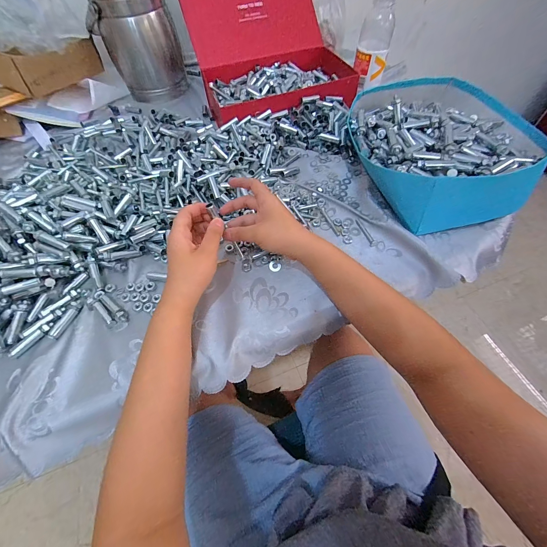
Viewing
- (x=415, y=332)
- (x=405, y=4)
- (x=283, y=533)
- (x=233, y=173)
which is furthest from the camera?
(x=405, y=4)

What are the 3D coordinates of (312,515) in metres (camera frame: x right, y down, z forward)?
(0.051, 0.309, 0.348)

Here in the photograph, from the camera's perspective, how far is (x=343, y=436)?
0.448 meters

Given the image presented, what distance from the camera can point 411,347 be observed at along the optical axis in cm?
30.1

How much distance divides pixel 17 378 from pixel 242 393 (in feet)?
2.393

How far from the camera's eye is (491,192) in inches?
15.31

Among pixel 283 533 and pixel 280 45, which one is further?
pixel 280 45

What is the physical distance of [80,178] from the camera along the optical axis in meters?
0.453

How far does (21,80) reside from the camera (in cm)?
52.4

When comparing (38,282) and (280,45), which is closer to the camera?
(38,282)

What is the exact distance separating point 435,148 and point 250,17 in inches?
20.58

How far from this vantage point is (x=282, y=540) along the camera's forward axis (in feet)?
1.102

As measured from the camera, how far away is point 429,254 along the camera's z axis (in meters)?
0.379

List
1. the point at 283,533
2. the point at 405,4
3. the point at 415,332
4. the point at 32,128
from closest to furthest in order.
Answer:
the point at 415,332 → the point at 283,533 → the point at 32,128 → the point at 405,4

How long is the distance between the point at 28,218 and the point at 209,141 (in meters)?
0.310

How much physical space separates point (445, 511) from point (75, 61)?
102.8 cm

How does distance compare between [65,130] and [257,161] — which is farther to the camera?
[65,130]

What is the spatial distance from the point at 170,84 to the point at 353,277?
2.248ft

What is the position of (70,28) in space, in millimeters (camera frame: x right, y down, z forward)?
(-427, -518, 551)

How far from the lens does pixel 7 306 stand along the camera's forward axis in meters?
0.351

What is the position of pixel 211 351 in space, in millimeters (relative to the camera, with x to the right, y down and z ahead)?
(-76, 97, 332)

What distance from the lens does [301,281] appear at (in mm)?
379

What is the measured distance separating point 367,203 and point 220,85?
1.361ft
